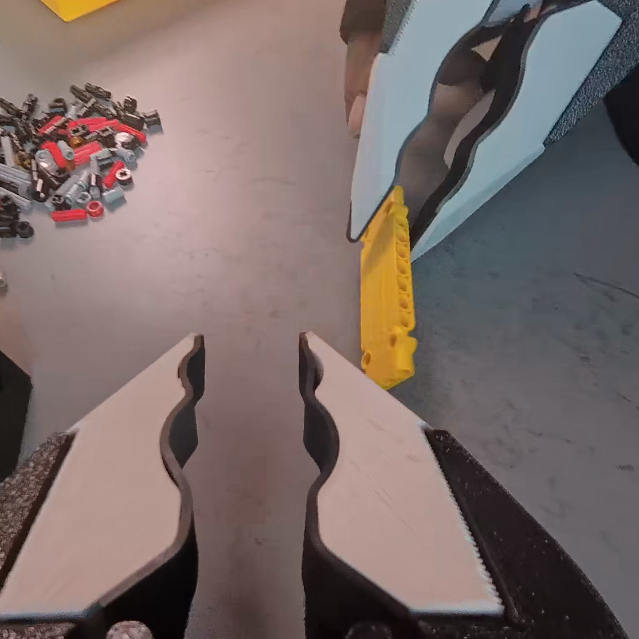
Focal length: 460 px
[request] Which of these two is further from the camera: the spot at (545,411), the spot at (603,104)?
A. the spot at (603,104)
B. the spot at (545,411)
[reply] A. the spot at (603,104)
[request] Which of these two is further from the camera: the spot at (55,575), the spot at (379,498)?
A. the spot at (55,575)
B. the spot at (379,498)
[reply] B. the spot at (379,498)
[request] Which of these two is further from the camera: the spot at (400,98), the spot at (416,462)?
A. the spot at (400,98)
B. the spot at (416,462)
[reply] A. the spot at (400,98)
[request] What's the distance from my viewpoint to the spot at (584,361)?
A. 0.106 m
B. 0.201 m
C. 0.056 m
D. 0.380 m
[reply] B. 0.201 m
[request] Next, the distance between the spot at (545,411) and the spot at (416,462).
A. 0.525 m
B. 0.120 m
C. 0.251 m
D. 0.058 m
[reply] B. 0.120 m
